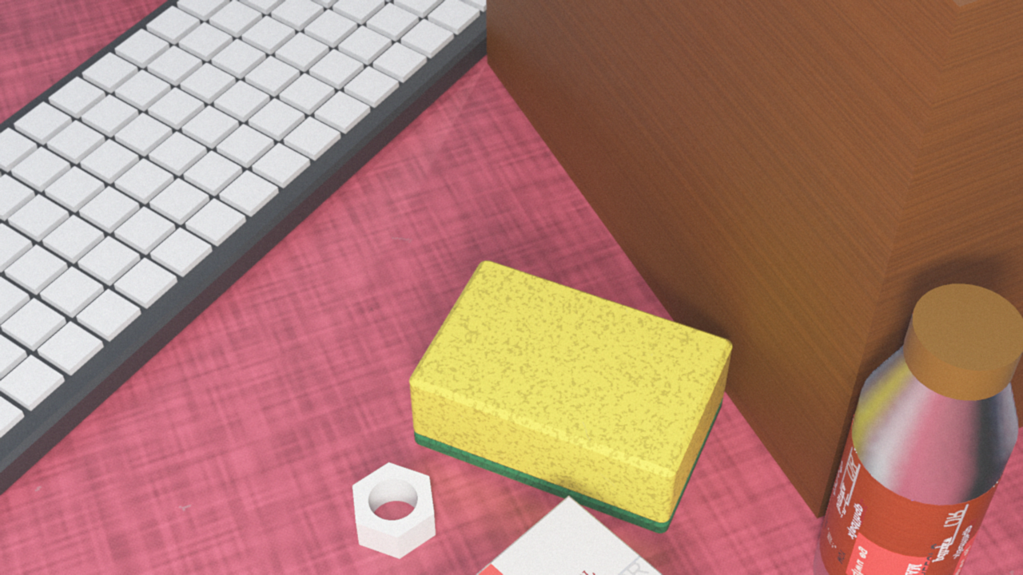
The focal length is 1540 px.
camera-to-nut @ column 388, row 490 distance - 522 millimeters
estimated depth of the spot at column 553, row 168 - 633 millimeters
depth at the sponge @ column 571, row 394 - 511 millimeters
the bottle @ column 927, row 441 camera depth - 422 millimeters
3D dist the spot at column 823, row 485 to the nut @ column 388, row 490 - 146 millimeters
